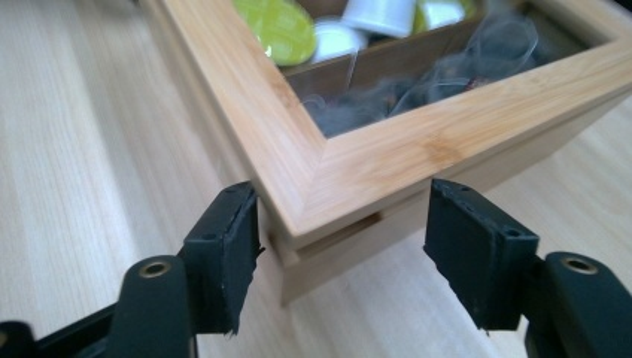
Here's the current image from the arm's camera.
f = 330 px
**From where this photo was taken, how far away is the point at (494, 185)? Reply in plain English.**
From the viewpoint of this photo, the point at (494, 185) is 8.5in away.

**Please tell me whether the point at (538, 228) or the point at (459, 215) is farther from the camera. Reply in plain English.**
As for the point at (538, 228) and the point at (459, 215), the farther away is the point at (538, 228).

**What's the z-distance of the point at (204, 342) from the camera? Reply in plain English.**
The camera sees the point at (204, 342) at a depth of 6.1in.

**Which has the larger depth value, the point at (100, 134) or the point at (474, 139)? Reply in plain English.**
Of the point at (100, 134) and the point at (474, 139), the camera is farther from the point at (100, 134).

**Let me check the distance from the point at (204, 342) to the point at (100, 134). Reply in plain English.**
In the real scene, the point at (204, 342) and the point at (100, 134) are separated by 5.7in, point to point.

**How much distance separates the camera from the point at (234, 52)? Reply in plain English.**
The camera is separated from the point at (234, 52) by 4.3in.

